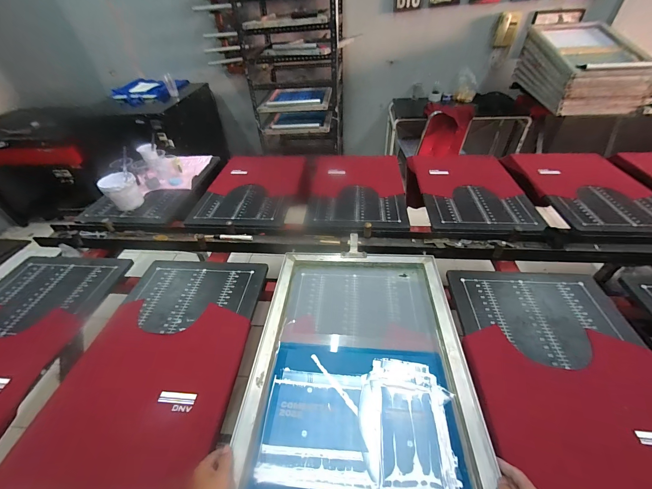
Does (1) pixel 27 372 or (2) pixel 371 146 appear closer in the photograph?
(1) pixel 27 372

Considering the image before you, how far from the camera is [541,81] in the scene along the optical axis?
1.695 m

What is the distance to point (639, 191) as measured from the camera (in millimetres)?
1106

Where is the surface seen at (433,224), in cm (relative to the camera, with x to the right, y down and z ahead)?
(39.3, -7.2, 100.9)

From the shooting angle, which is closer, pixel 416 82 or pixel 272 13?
pixel 272 13

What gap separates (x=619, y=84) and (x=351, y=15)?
62.66 inches

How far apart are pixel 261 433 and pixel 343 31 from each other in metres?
2.352

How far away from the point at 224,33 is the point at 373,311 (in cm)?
226.6

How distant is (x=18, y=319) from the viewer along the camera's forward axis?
0.775 meters

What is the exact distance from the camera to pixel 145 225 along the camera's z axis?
105.3 centimetres

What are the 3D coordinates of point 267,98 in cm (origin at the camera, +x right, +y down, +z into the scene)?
(-39.7, -99.2, 187.9)

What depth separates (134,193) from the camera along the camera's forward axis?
113.4 centimetres

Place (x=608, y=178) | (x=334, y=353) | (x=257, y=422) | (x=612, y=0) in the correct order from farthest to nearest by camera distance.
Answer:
(x=612, y=0), (x=608, y=178), (x=334, y=353), (x=257, y=422)

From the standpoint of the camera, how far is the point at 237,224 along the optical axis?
0.996 meters

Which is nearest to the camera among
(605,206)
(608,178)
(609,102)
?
(605,206)

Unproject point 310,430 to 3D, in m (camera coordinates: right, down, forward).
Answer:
(-0.031, 0.360, 0.533)

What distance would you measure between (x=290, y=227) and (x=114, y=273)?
1.918ft

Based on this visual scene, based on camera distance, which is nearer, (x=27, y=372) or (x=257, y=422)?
(x=257, y=422)

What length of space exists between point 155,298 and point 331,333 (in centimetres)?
52.7

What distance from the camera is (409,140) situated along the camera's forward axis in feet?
7.413

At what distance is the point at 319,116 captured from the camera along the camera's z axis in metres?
1.910

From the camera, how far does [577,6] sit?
1704mm

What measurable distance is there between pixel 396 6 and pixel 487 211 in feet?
5.453
